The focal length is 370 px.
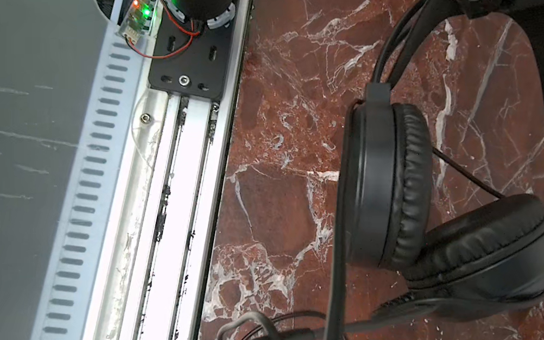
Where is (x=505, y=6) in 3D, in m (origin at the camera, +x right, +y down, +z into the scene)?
(0.124, -0.081, 0.183)

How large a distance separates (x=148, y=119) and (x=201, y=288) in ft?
0.527

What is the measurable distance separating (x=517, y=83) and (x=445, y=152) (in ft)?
0.437

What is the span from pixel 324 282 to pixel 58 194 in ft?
0.844

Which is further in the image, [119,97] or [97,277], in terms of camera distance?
[119,97]

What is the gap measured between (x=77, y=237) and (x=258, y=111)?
0.653 feet

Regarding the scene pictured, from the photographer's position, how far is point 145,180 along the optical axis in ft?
1.213

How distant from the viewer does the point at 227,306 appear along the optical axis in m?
0.351

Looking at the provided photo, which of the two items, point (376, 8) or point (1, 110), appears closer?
point (1, 110)

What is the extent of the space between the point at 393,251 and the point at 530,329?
0.290 metres

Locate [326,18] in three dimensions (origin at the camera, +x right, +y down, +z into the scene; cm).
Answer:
(6.4, -15.9, 41.9)

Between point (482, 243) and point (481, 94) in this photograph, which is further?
point (481, 94)

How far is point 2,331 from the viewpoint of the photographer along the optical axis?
0.338 meters

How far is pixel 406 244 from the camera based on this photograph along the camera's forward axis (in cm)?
19.7

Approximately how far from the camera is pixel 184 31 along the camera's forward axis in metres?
0.382

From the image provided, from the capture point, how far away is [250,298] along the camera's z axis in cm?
35.3

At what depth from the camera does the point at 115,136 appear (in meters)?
0.376

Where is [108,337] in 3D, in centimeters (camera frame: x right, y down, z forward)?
(-14.1, 13.9, 34.0)

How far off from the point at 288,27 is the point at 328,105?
9.2 cm

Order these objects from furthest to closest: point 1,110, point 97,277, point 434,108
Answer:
point 434,108 > point 1,110 > point 97,277

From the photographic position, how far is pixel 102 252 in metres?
0.354

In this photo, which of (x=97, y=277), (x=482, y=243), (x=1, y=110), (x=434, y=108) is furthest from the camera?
(x=434, y=108)

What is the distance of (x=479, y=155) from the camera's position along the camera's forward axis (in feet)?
1.298
